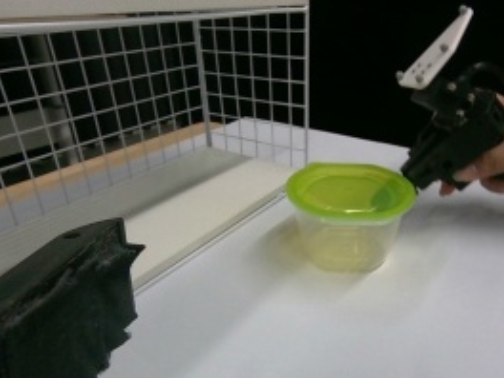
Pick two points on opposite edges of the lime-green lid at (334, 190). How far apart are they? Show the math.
Physical size ≈ 10.5 cm
Endpoints: (286, 188), (414, 195)
Size in pixels = √((414 - 286)² + (195 - 188)²) = 128 px
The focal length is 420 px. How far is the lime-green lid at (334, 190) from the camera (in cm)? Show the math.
Depth = focal length · physical size / size in pixels = 420 · 10.5 / 128 = 34.5 cm
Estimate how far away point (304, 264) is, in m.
0.353
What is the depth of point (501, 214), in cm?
42.9
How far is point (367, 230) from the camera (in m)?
0.317
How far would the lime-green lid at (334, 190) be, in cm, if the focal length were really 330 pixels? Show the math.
Depth = focal length · physical size / size in pixels = 330 · 10.5 / 128 = 27.1 cm
